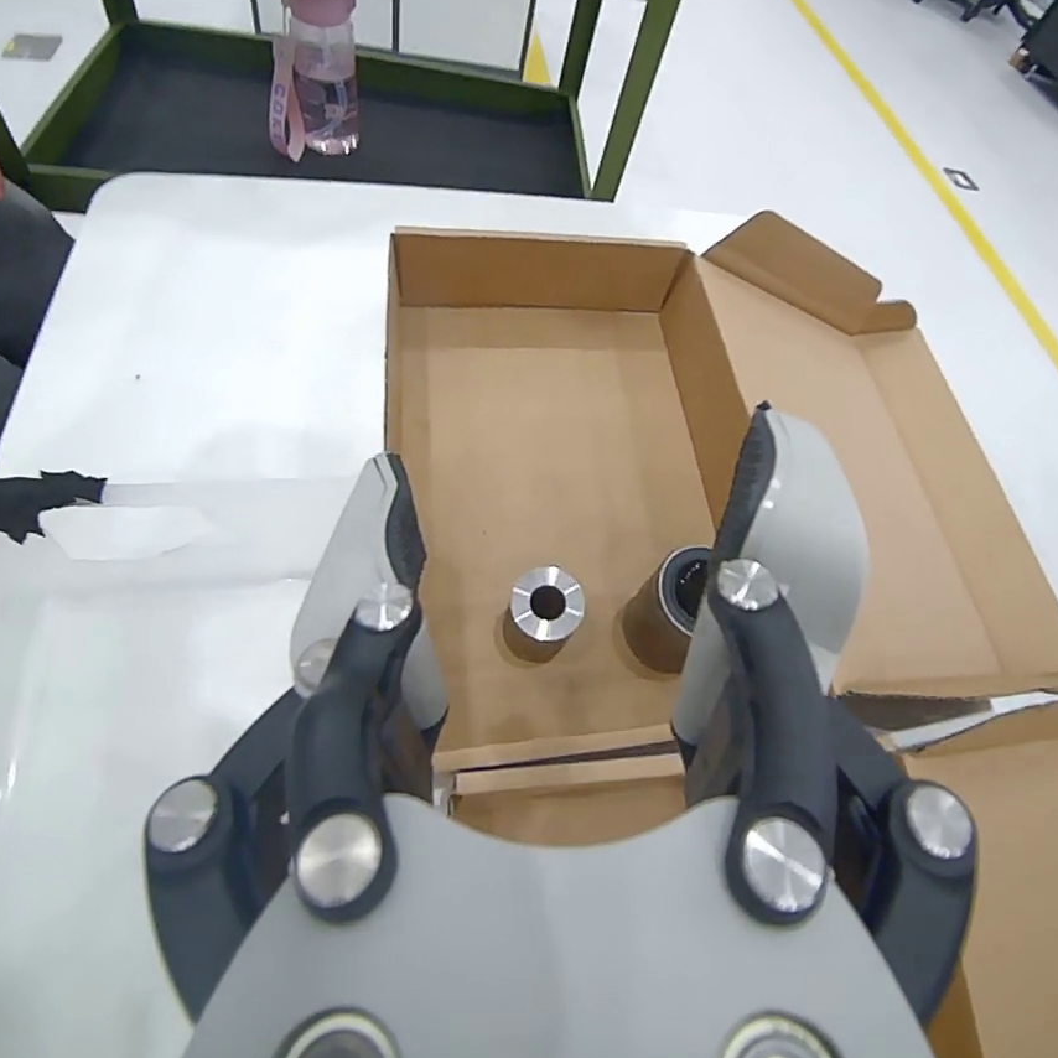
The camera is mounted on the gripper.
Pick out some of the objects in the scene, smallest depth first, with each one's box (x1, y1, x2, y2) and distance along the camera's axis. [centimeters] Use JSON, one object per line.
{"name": "silver metal cylinder", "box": [622, 546, 709, 673], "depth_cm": 29.6}
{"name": "silver metal cylinder", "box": [502, 565, 586, 662], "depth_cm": 30.8}

